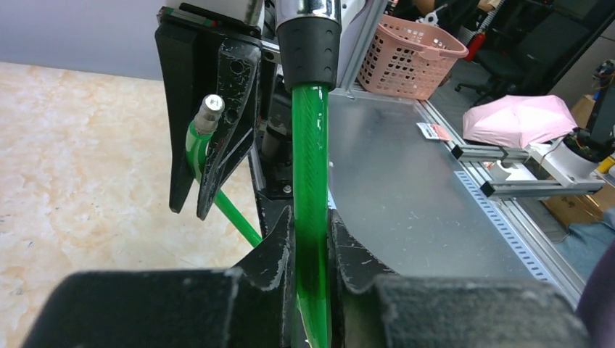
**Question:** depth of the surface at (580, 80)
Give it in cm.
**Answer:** About 324.1 cm.

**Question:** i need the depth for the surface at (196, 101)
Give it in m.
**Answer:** About 0.204 m.

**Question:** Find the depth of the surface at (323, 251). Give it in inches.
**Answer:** About 4.5 in.

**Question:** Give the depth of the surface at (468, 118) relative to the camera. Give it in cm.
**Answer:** About 280.8 cm.

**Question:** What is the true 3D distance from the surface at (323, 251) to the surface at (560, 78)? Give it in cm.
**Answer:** About 392.8 cm.

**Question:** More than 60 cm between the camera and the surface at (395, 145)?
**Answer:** Yes.

